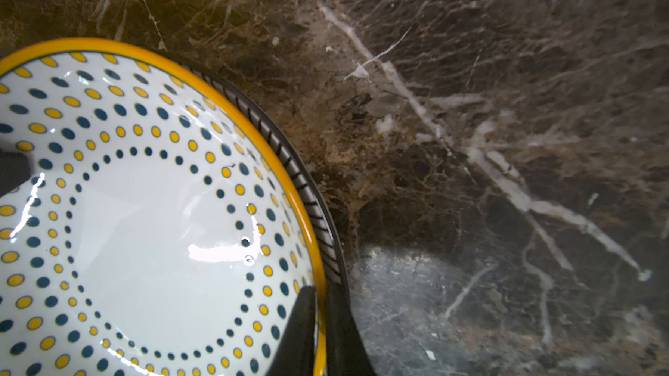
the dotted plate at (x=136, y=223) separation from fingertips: 11.4 cm
